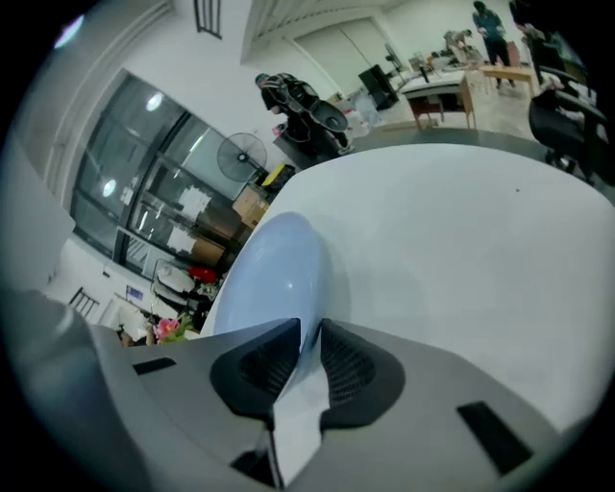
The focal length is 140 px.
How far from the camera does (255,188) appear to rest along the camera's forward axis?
2.715 meters

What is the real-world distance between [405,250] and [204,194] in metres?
3.460

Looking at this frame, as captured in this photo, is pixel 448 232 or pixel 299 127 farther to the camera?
pixel 299 127

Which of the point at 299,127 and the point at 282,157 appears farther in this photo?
the point at 282,157

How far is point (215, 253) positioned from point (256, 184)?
6.082 feet

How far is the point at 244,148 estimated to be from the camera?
84.82 inches

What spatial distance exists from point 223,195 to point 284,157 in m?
1.496

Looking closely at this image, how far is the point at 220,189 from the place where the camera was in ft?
8.592

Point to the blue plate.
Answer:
[274, 274]

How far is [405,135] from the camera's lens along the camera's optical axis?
1403mm

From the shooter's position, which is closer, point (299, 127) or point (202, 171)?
point (299, 127)

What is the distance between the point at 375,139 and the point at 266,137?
1964 mm

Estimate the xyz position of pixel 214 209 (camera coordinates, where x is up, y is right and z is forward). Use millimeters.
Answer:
(867, -2063, 2692)

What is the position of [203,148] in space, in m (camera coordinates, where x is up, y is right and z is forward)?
(1.978, -2.124, 2.106)

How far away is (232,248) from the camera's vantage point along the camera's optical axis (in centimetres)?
323.9

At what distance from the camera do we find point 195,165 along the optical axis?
7.164 feet

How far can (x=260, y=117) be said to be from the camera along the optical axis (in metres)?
2.095

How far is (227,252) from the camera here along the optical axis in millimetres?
3219
